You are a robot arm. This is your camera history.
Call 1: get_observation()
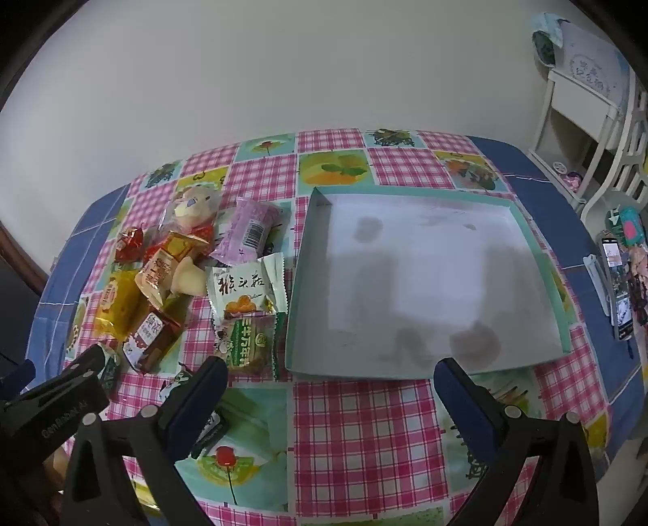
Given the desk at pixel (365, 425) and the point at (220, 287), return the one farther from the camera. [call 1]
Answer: point at (220, 287)
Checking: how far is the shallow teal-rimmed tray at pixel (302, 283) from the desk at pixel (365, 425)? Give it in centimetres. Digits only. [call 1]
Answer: 14.8
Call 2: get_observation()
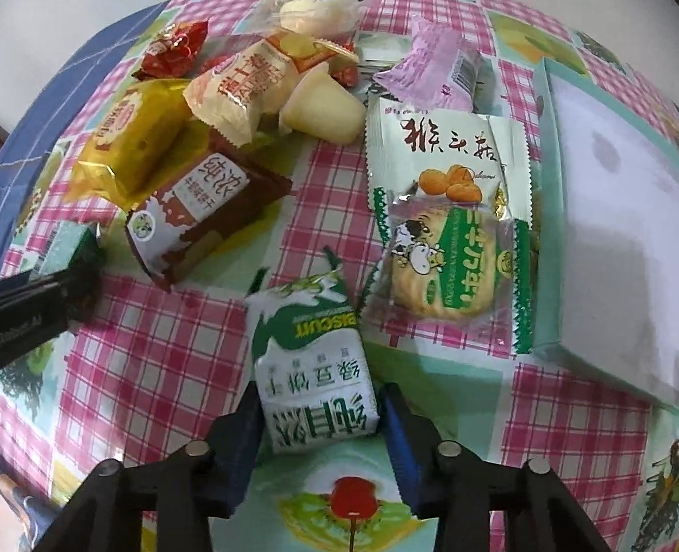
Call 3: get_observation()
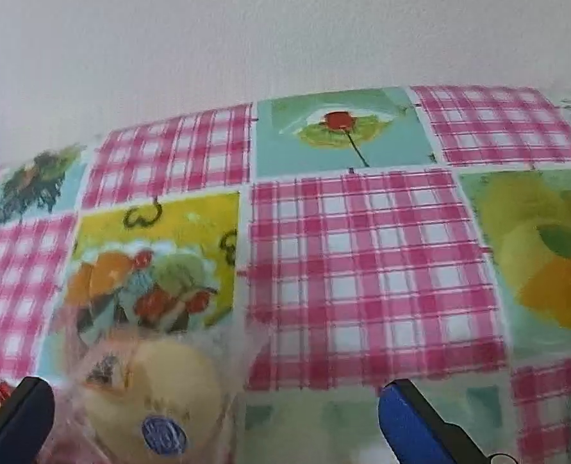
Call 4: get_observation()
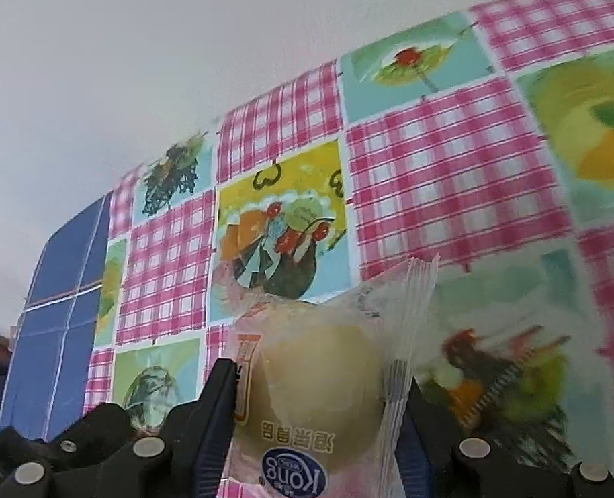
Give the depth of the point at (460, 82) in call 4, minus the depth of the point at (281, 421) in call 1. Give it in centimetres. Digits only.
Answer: 6.6
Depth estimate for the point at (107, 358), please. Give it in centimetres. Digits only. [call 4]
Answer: 34.4
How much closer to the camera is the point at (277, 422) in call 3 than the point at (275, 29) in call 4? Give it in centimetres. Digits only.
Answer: 16.4
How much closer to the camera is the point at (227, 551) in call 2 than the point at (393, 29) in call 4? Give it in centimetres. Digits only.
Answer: 21.3
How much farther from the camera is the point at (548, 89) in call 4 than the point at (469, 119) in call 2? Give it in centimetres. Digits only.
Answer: 7.4
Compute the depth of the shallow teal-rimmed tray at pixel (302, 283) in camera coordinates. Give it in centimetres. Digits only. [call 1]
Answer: 25.1
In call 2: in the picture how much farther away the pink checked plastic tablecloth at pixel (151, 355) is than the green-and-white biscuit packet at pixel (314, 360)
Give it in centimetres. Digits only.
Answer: 2.8
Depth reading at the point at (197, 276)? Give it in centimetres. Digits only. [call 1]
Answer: 24.8
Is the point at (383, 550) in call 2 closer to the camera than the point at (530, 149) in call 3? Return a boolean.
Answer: True
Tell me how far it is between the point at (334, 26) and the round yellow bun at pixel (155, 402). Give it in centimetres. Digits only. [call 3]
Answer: 25.8
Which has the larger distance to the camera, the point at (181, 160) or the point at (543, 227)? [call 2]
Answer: point at (181, 160)
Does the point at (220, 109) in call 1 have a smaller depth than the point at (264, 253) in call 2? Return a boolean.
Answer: False
